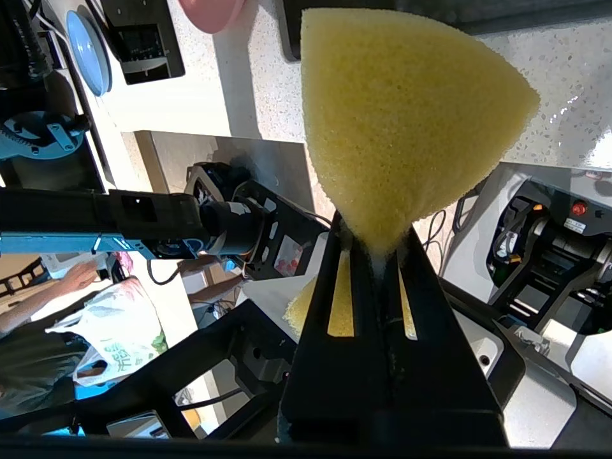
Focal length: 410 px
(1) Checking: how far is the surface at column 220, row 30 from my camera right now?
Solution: 54.7 cm
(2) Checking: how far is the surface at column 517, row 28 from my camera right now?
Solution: 28.9 cm
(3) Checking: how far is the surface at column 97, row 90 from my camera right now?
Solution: 107.5 cm
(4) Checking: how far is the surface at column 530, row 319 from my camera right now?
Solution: 85.6 cm
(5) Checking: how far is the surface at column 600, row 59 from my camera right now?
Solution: 25.6 cm
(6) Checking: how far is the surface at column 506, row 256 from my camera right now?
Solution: 104.6 cm
